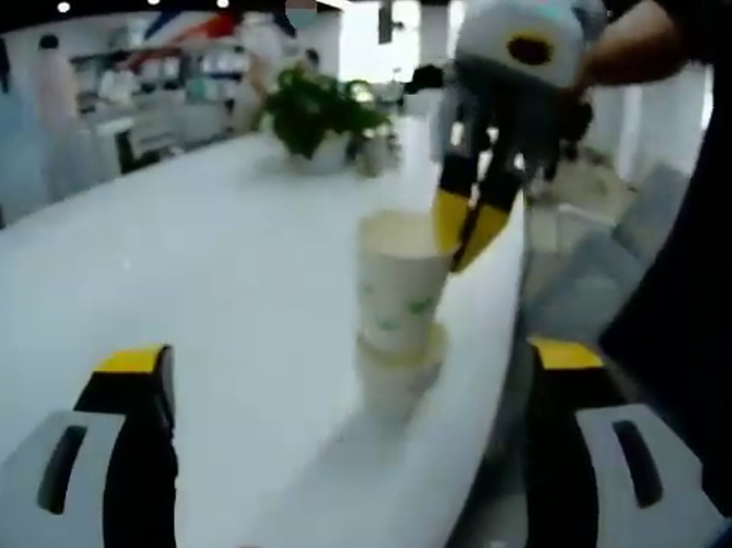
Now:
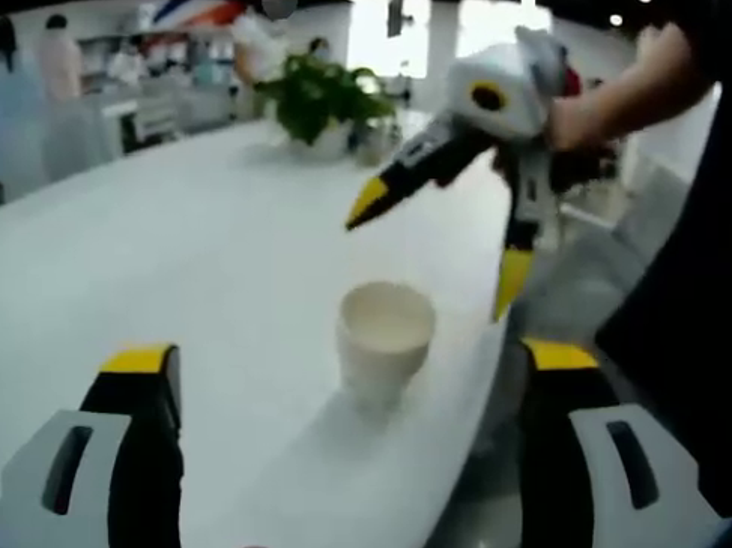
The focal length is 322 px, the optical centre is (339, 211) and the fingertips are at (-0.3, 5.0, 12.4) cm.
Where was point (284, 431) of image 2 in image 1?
[298, 451]
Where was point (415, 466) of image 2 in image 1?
[432, 476]
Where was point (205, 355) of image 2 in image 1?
[209, 368]
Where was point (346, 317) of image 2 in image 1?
[359, 335]
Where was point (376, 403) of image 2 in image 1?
[393, 418]
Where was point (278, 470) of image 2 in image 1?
[297, 489]
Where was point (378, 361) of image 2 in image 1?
[394, 377]
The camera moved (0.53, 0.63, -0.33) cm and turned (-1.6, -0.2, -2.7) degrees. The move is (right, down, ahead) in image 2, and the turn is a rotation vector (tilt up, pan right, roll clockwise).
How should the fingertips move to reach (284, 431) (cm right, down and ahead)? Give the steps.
In image 1: (298, 451)
Lens distortion: too large to triangulate
Depth ≈ 23.0 cm
Right of the camera ≈ -4.8 cm
Down from the camera ≈ 19.3 cm
From the fingertips = (right, down, depth) − fingertips = (-4.8, 19.3, 23.0) − (-0.3, 5.0, 12.4) = (-4.5, 14.3, 10.6) cm
Between the fingers? no
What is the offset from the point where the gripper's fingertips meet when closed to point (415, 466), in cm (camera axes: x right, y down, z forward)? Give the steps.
In image 1: (432, 476)
Lens distortion: too large to triangulate
Depth ≈ 20.0 cm
Right of the camera ≈ 6.3 cm
Down from the camera ≈ 21.3 cm
From the fingertips = (right, down, depth) − fingertips = (6.3, 21.3, 20.0) − (-0.3, 5.0, 12.4) = (6.6, 16.3, 7.6) cm
Between the fingers? no
